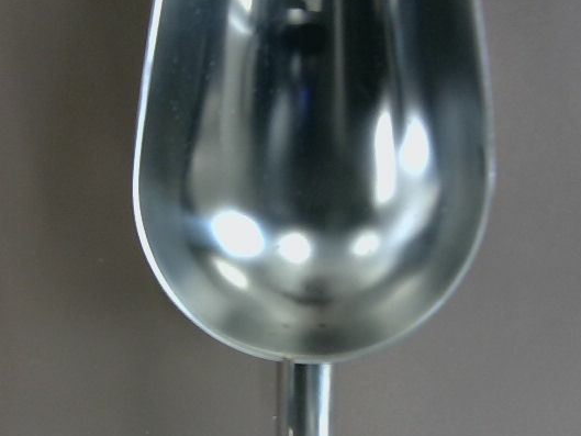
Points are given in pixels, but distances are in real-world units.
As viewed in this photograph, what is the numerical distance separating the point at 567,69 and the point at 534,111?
1.6cm

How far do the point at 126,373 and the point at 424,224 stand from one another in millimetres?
137

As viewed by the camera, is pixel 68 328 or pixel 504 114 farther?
pixel 68 328

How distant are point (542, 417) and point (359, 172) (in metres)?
0.14

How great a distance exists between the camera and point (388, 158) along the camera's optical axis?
148 millimetres

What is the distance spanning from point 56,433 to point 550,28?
249 millimetres

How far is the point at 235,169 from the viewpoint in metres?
0.15

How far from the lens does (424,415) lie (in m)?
0.21

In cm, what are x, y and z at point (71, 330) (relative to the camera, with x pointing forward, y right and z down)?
(20.5, -8.9, 4.6)

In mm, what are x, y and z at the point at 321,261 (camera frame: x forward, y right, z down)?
(152, 9, 13)

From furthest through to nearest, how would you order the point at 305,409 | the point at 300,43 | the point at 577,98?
the point at 305,409 > the point at 577,98 > the point at 300,43

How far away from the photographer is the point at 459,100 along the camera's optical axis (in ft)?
0.50

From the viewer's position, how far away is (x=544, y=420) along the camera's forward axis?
0.21 meters

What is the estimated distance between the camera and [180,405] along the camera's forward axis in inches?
8.41

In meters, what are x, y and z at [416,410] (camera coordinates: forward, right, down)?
(0.207, 0.051, 0.078)

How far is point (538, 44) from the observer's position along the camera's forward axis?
161 millimetres

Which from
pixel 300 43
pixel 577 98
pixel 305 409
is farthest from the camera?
pixel 305 409

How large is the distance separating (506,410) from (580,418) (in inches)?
1.16

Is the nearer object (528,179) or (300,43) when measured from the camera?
(300,43)

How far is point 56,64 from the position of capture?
0.17 m

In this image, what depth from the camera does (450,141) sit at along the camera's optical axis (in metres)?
0.15

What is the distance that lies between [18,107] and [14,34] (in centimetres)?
2.4
